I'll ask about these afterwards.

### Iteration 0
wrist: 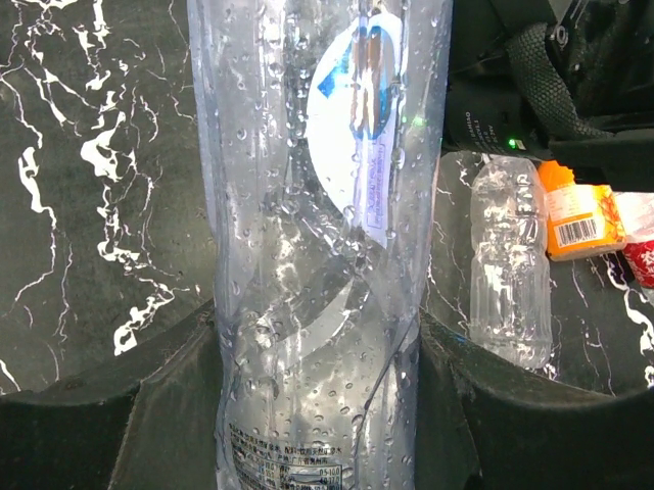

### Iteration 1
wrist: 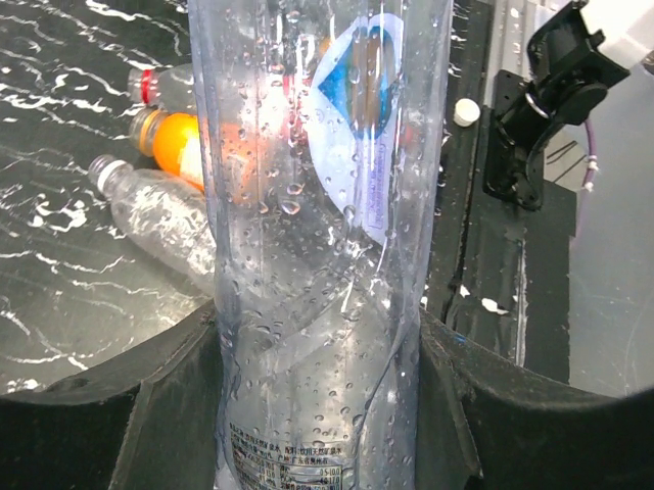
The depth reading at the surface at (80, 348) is thirteen inches.
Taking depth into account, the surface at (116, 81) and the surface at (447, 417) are eighteen inches apart.
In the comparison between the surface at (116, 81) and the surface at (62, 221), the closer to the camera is the surface at (62, 221).
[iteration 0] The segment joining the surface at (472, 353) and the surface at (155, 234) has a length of twelve inches.
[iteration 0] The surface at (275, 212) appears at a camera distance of three inches.
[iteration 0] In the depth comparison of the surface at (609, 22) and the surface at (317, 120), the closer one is the surface at (317, 120).
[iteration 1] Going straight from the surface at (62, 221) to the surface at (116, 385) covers fourteen inches.
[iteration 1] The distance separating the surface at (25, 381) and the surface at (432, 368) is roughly thirteen inches.
